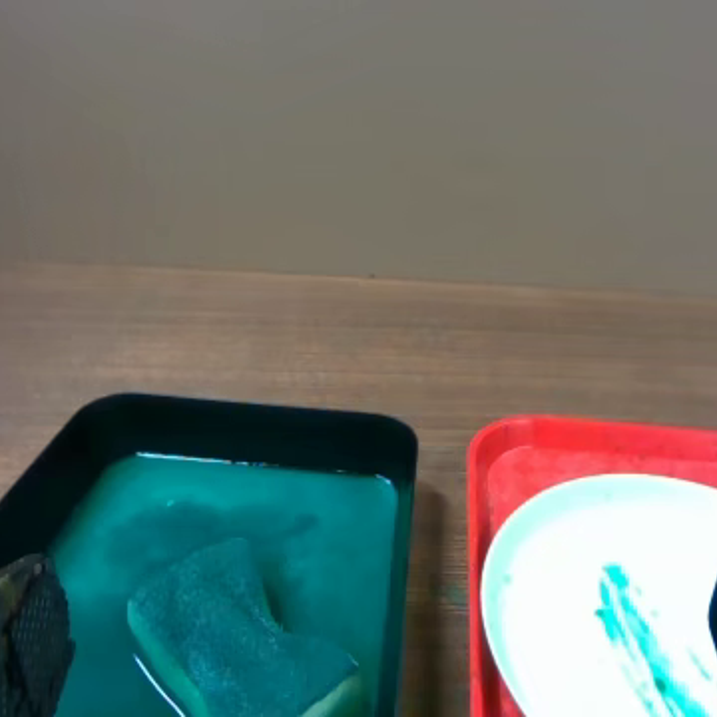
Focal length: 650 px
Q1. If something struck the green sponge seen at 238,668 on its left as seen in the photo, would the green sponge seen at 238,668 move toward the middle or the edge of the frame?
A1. the middle

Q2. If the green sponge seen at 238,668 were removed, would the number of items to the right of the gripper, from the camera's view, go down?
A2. no

